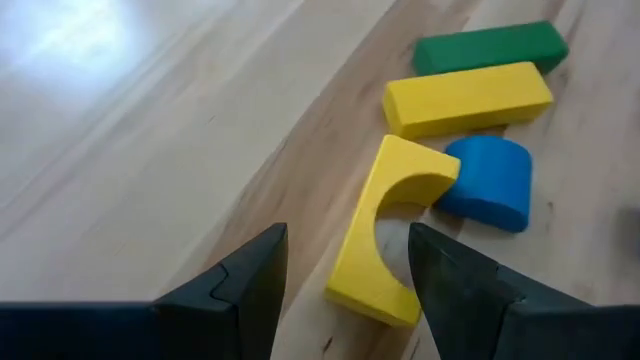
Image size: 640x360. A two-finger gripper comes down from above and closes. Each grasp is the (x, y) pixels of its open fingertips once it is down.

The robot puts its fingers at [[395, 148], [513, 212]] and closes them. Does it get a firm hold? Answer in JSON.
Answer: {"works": false, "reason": "finger_hits_object"}

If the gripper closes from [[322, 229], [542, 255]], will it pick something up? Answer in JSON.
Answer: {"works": true}

